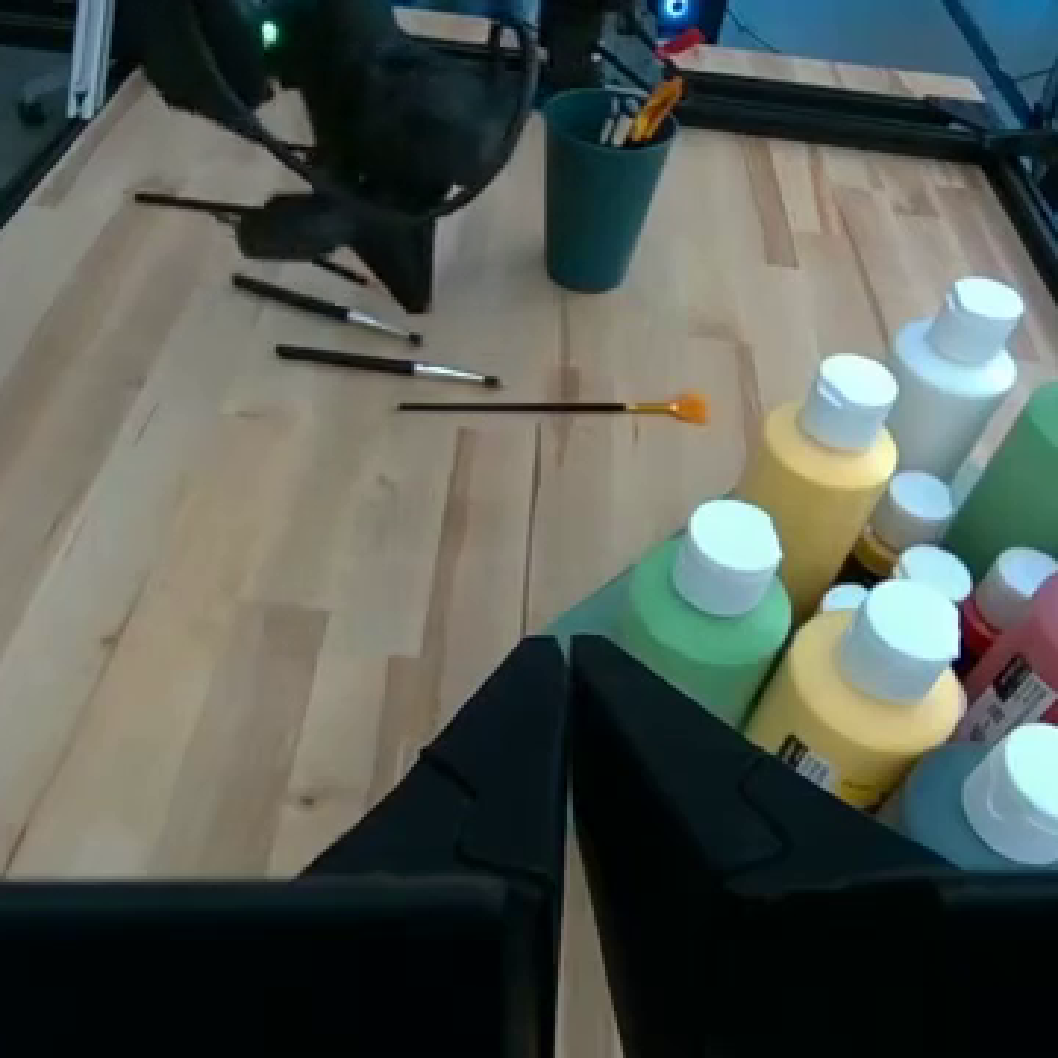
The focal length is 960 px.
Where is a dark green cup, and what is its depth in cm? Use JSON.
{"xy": [601, 177], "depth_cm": 56.4}
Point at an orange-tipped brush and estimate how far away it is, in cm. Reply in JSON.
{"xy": [686, 407], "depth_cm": 55.7}
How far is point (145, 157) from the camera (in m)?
0.696
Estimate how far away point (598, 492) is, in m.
0.506
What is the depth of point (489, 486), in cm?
50.1
